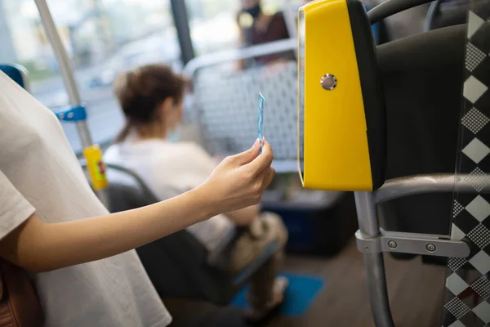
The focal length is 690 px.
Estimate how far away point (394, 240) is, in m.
1.354
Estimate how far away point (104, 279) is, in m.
1.513
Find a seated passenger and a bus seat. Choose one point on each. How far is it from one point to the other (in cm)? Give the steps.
Seated passenger: pixel (190, 172), depth ~ 250.3 cm
Bus seat: pixel (421, 123), depth ~ 139.5 cm
Difference across the image ~ 56.8 cm
Depth difference = 250.3 - 139.5 = 110.8 cm
Straight-line distance = sqrt(difference across the image**2 + depth difference**2) = sqrt(56.8**2 + 110.8**2) = 124.5 cm
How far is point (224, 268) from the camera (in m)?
2.384
